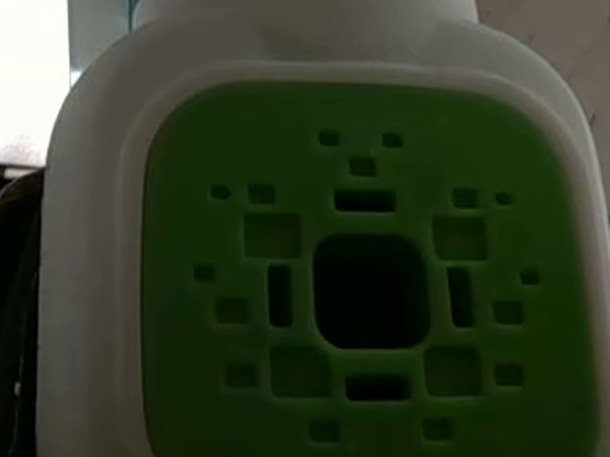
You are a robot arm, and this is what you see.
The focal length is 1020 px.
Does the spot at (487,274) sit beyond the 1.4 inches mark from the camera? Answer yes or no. yes
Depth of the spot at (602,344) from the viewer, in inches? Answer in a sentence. The range from the camera to the spot at (602,344) is 3.4 inches.
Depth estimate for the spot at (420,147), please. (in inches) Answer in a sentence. The spot at (420,147) sits 3.4 inches from the camera.
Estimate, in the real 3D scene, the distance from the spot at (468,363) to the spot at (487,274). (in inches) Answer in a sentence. The actual distance between the spot at (468,363) and the spot at (487,274) is close to 0.3 inches.
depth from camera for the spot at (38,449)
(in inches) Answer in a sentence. The distance from the camera to the spot at (38,449) comes out to 3.2 inches.
